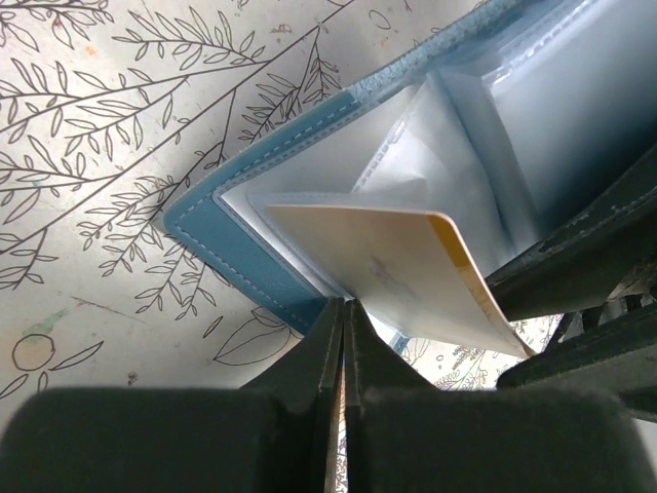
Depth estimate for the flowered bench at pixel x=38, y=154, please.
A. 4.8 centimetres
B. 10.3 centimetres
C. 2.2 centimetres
B.
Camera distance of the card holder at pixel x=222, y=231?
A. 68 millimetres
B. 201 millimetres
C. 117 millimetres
C.
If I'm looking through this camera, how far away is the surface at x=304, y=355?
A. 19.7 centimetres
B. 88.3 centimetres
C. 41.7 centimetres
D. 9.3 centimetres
D.
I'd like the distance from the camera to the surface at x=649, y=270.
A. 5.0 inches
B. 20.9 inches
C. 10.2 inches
A.
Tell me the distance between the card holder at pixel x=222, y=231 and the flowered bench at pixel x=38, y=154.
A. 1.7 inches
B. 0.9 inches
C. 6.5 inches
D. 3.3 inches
A.
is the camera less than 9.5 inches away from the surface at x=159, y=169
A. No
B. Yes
B.
